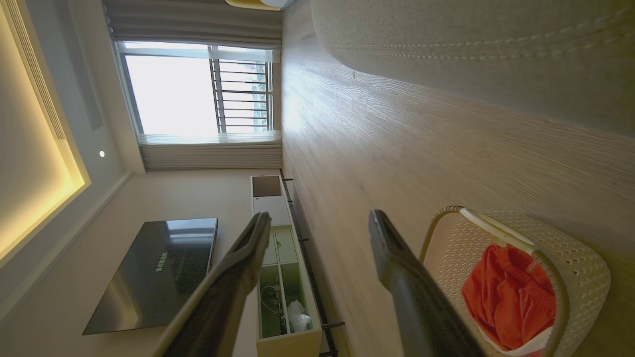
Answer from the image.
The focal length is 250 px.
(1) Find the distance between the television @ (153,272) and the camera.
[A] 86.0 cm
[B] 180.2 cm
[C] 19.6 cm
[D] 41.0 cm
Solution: B
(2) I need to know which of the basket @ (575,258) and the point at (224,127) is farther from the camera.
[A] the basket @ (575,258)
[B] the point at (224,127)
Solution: B
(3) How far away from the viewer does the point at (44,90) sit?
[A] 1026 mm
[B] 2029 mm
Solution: B
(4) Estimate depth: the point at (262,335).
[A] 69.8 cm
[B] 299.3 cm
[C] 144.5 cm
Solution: C
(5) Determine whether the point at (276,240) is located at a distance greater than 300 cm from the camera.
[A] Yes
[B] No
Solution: B
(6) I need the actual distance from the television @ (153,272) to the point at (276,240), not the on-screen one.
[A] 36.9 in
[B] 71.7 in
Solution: A
